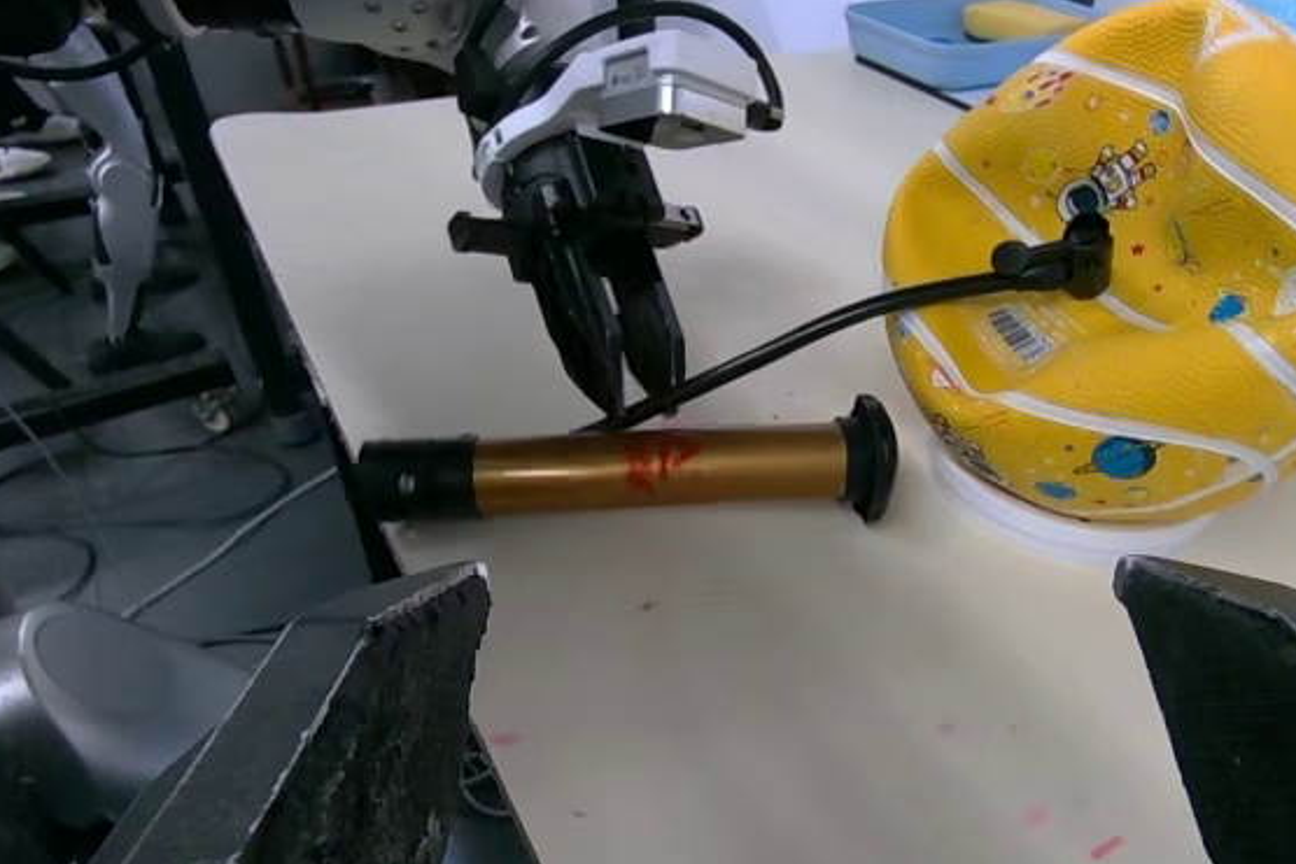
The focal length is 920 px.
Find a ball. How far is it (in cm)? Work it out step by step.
Location: (1161, 261)
Edges: (1044, 53), (1266, 480)
Size in pixels = √((1266 - 1044)² + (480 - 53)²) = 481 px
Real size ≈ 16.1 cm
Distance = focal length × real size / size in pixels = 920 × 16.1 / 481 = 30.8 cm
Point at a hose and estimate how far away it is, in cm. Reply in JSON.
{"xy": [793, 341], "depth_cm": 33.5}
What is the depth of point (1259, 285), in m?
0.267
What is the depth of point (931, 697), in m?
0.281
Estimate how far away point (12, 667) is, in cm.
34.5
